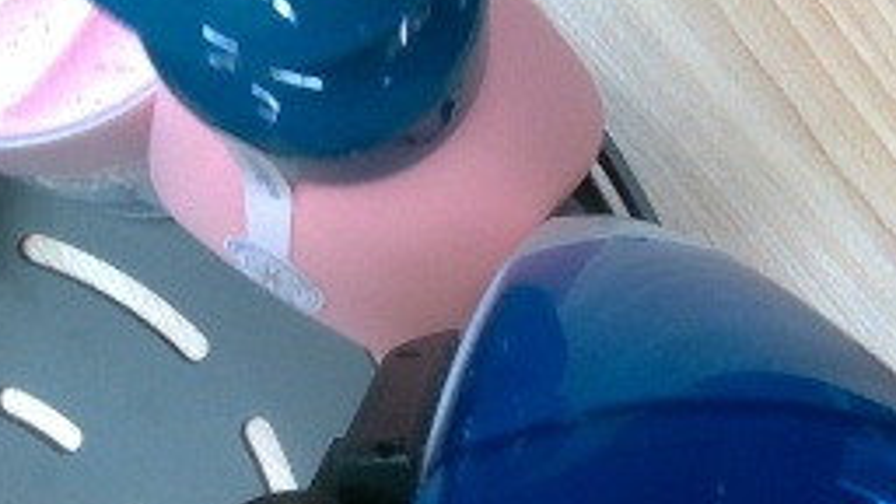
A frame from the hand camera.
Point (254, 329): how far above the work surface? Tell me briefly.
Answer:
Point (254, 329) is 0.0 centimetres above the work surface.
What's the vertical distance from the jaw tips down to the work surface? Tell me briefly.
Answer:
The fingertips are 9.5 centimetres off the work surface.
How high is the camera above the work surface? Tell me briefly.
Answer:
The camera is 20.7 centimetres above the work surface.
